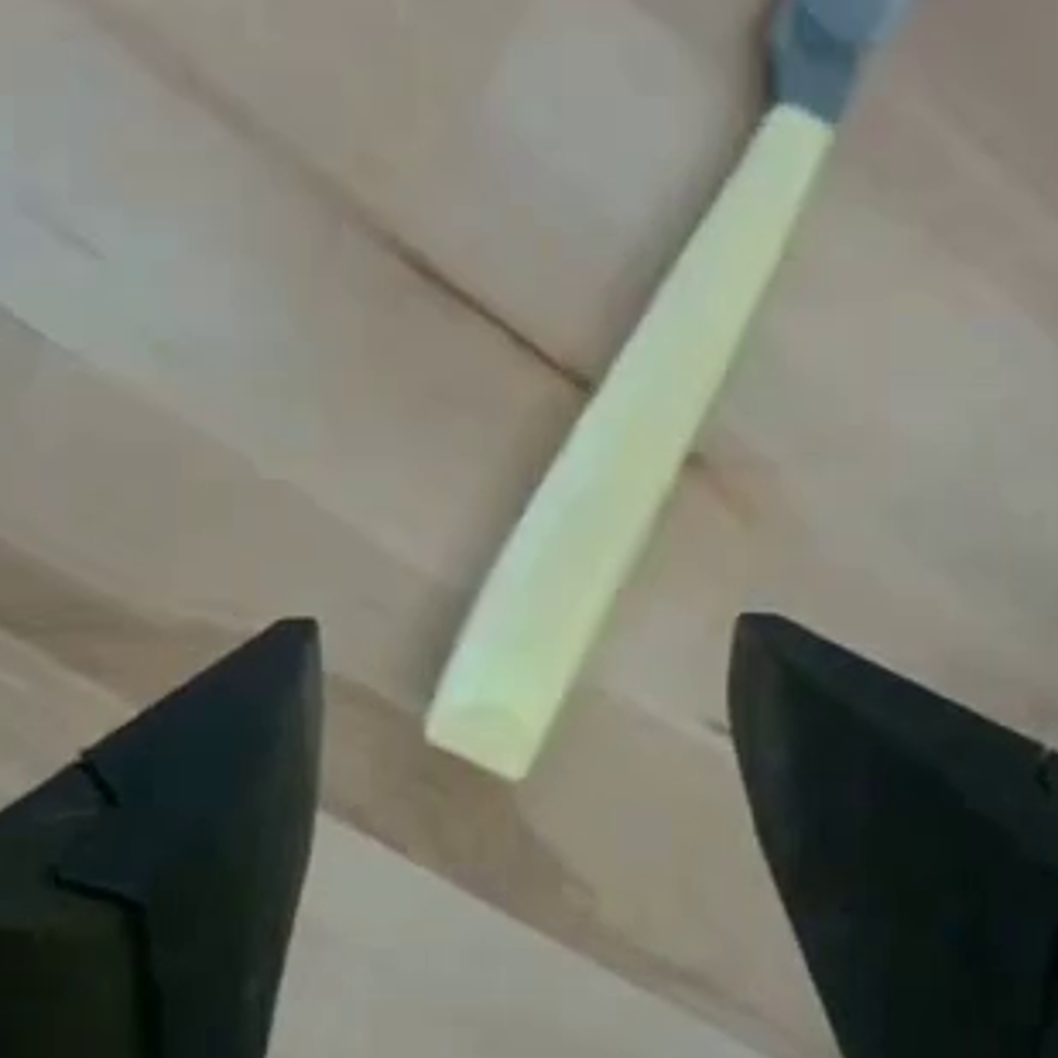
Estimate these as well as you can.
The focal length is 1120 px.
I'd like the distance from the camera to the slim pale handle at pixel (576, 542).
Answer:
6.9 inches.
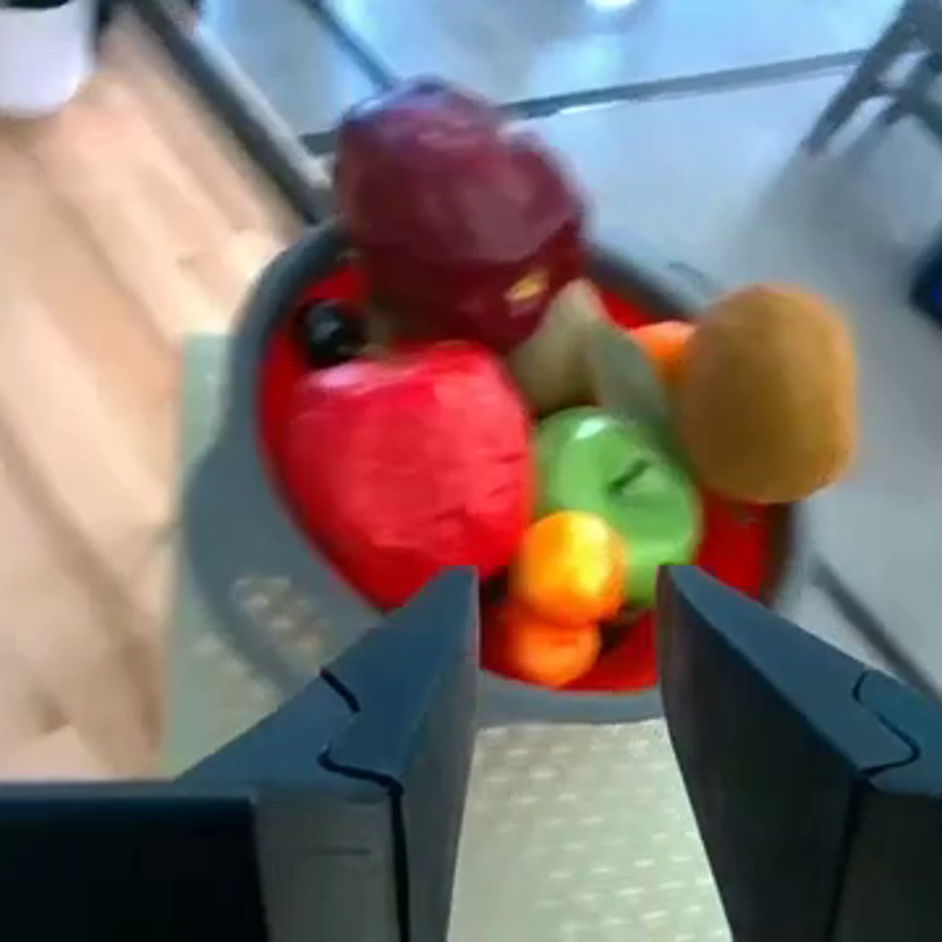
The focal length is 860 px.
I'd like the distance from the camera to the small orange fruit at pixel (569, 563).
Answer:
9.7 inches.
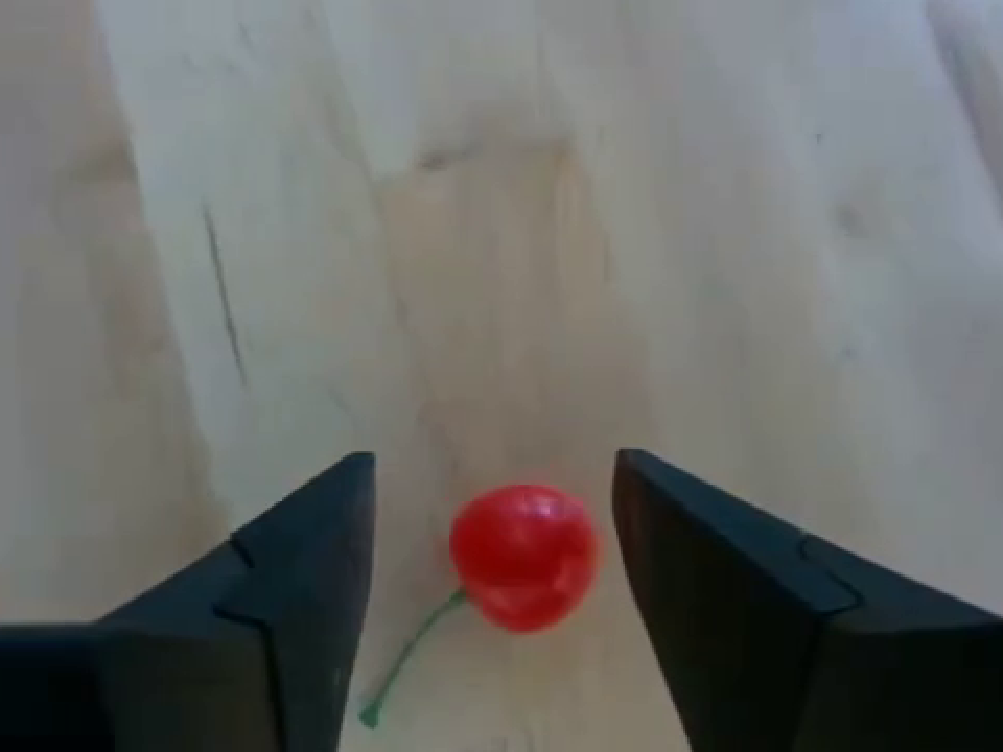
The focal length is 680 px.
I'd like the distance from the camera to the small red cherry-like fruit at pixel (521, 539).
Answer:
4.7 inches.
